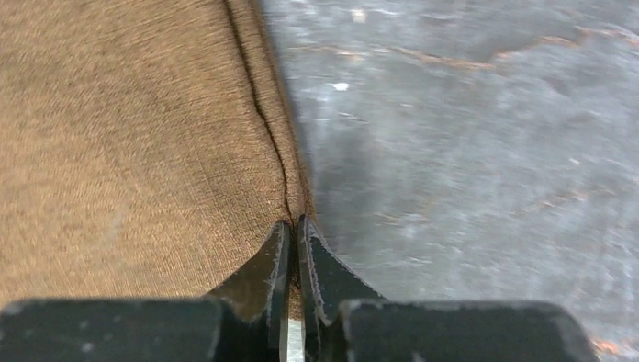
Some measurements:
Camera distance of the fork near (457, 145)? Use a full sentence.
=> I'd need a view that shows the fork, and this one doesn't.
